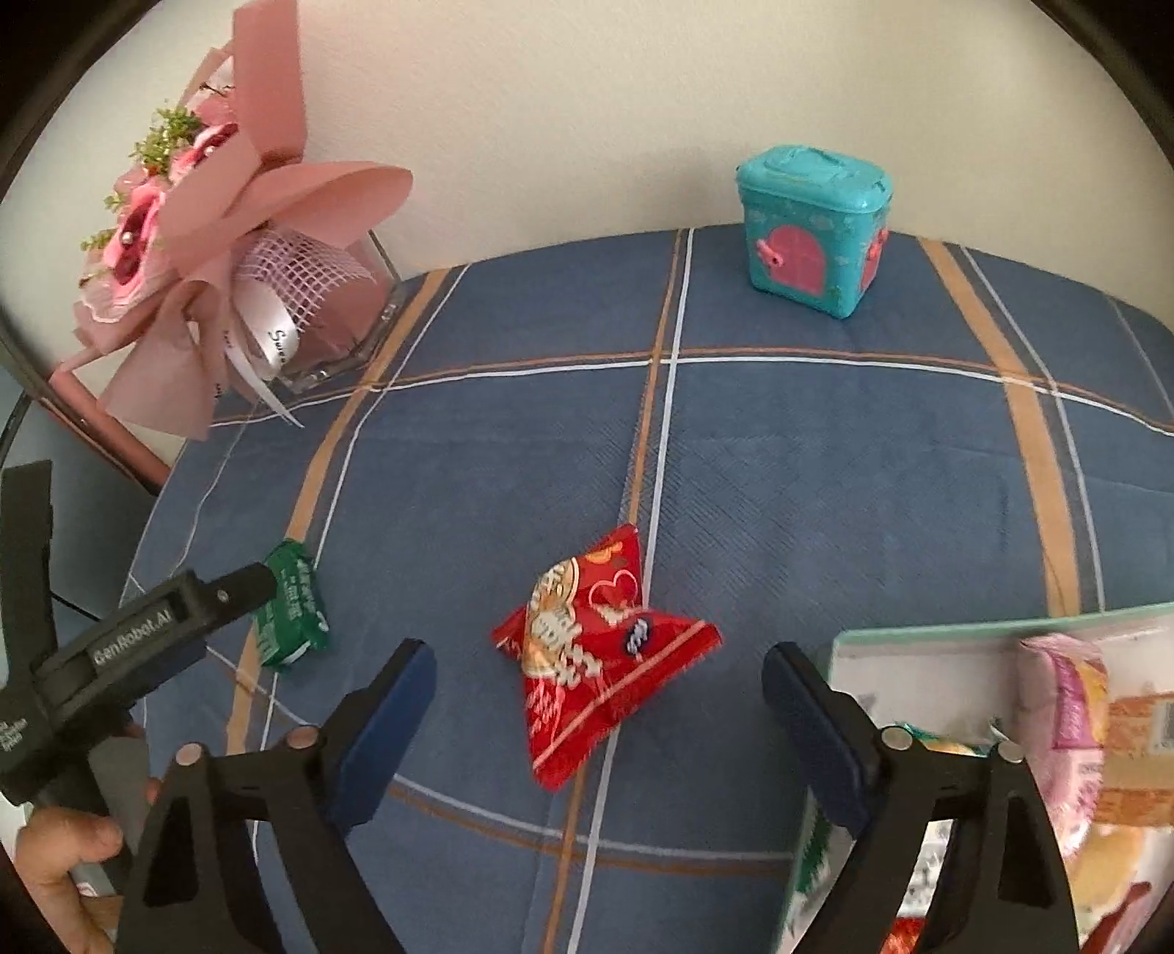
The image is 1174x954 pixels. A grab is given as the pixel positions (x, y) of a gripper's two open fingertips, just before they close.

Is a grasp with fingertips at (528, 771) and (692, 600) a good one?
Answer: Yes

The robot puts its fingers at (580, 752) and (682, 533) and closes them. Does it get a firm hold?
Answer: No

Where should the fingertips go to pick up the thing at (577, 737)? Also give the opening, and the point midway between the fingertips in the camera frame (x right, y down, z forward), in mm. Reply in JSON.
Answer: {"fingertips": [[519, 582], [696, 735]], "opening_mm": 88, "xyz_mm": [1, 49, 153]}

